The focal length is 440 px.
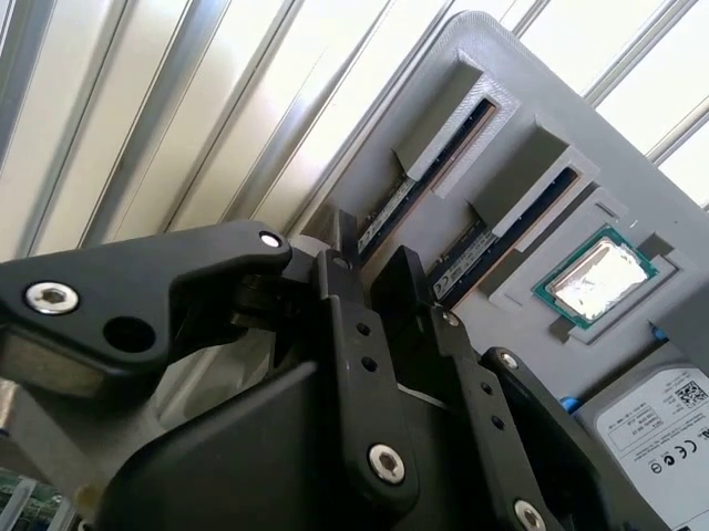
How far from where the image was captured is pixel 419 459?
0.244 ft

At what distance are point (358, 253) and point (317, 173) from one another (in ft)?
0.134

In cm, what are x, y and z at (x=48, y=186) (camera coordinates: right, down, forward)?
(-10.8, -2.8, 15.3)

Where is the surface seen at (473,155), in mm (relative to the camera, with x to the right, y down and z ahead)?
(35, -32, 129)

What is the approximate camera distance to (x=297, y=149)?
15.2cm

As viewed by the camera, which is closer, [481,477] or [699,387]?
[481,477]

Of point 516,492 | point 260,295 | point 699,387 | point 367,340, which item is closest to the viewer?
point 516,492

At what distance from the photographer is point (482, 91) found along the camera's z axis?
12.0 centimetres

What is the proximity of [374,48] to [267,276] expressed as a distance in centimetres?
8.2

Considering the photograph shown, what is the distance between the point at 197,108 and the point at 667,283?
0.190m

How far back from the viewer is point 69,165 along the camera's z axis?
0.492ft

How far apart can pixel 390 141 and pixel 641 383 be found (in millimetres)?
165

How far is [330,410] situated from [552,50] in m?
0.136

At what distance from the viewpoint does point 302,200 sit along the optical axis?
0.162m

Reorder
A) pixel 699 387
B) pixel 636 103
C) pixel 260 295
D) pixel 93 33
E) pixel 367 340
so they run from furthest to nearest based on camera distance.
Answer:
pixel 699 387, pixel 636 103, pixel 93 33, pixel 260 295, pixel 367 340

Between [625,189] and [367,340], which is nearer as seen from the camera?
[367,340]

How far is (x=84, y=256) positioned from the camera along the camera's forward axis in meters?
0.074

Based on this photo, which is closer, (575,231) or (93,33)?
(93,33)

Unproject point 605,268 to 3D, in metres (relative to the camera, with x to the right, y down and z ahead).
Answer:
(0.097, 0.001, 0.167)

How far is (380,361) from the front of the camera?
84mm

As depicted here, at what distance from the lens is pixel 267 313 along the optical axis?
112 millimetres

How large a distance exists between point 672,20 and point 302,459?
0.172 m

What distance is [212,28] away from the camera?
0.131m
